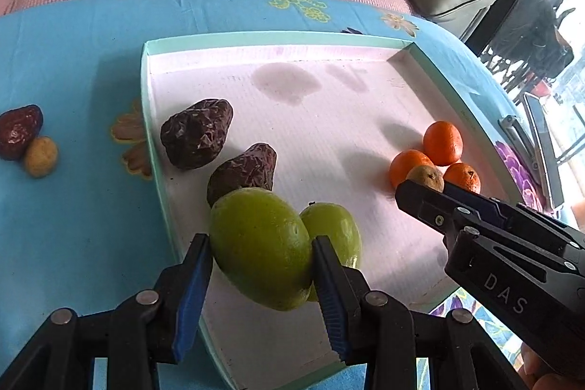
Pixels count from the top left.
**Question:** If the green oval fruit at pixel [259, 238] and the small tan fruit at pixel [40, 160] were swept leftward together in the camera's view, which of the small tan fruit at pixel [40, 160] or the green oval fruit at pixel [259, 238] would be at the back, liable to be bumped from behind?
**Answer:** the green oval fruit

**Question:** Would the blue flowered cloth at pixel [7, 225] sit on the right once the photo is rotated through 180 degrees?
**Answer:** yes

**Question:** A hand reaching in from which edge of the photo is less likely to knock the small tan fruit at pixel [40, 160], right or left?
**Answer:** right

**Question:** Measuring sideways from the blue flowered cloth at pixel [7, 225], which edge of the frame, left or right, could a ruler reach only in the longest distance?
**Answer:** right

